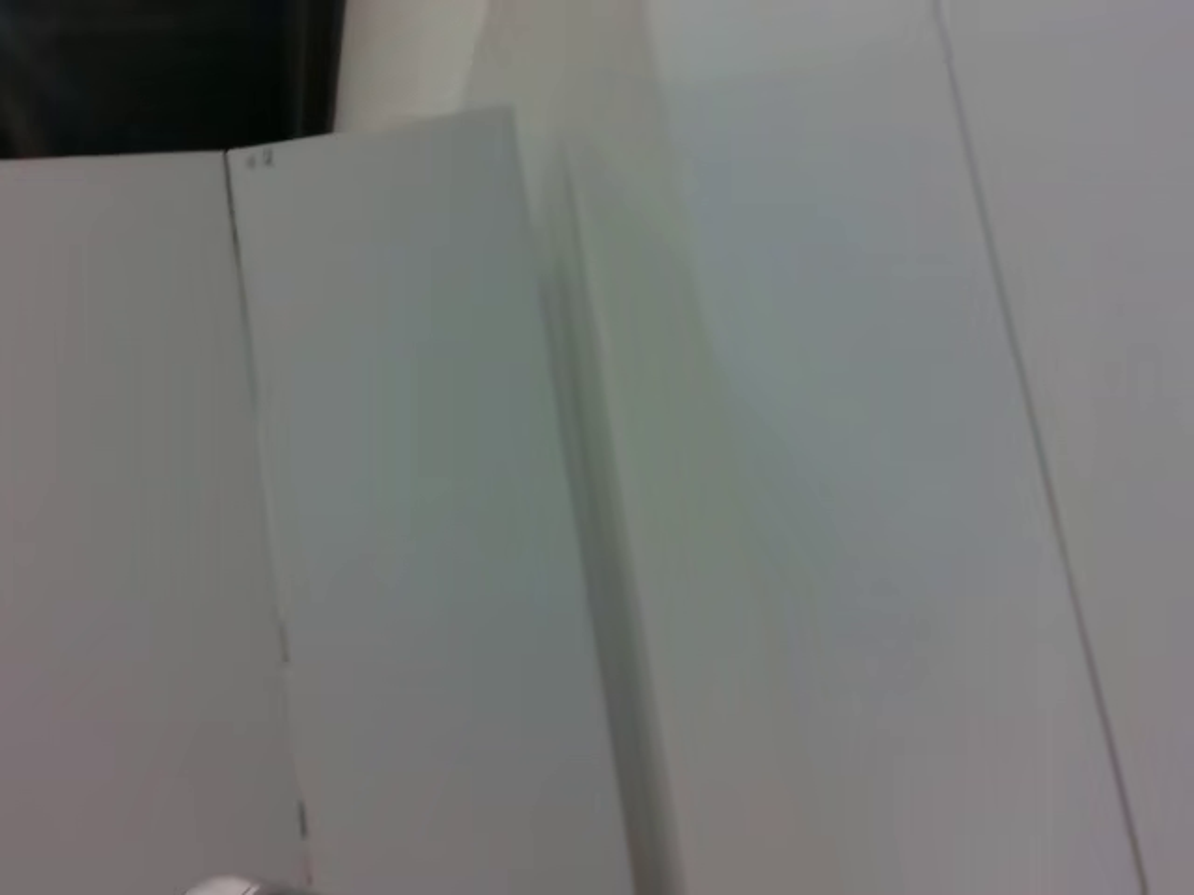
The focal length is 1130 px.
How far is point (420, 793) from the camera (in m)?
1.335
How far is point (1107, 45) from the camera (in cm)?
50.7
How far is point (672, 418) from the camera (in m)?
1.096
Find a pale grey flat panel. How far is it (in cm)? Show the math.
Pixel: (402, 524)
Opposite edges: (271, 548), (569, 500)
Apparent span = √((569 − 271)² + (548 − 500)²) = 302 px
Physical span ≈ 36.9 cm
Depth = focal length × physical span / apparent span = 1130 × 36.9 / 302 = 138.1 cm
